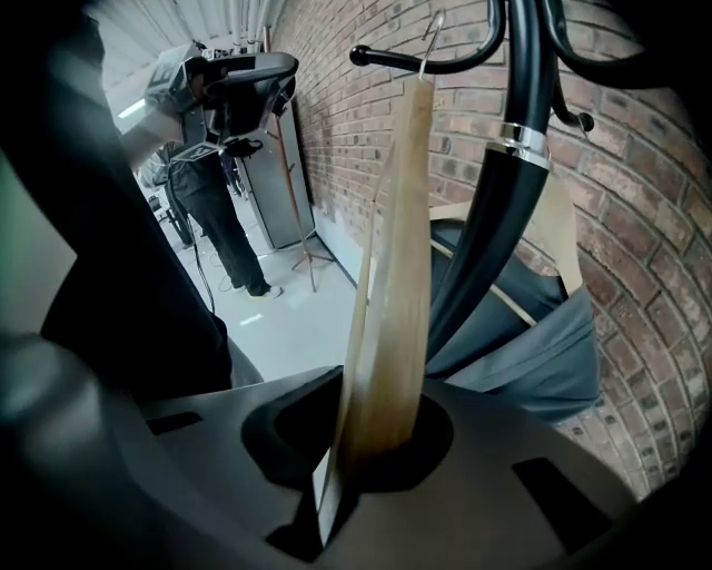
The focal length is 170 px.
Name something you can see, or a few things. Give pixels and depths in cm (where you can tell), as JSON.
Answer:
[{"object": "coat rack", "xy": [501, 213], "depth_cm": 9.7}, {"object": "wooden hanger", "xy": [395, 268]}, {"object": "clothes hanger", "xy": [389, 335]}]

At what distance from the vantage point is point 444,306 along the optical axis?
7.66 inches

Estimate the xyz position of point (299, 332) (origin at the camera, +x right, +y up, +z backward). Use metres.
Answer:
(-0.377, -0.340, -1.096)

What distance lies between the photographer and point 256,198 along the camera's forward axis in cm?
130.8

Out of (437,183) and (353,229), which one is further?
(353,229)

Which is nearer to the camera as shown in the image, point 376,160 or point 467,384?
point 467,384

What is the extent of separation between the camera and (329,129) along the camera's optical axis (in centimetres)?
78.0

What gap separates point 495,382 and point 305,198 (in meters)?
1.853

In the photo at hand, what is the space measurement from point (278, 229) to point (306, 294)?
808 millimetres

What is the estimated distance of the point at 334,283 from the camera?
4.478ft

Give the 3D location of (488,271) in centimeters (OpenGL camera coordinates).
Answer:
(12.3, 1.1, -13.0)

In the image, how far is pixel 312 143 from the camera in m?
1.081

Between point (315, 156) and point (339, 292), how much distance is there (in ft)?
3.618

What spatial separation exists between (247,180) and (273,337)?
4.329ft

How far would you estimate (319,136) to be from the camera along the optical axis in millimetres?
917

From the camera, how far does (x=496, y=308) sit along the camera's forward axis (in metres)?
0.195

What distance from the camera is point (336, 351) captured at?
3.270 ft

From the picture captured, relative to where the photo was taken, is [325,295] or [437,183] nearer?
[437,183]
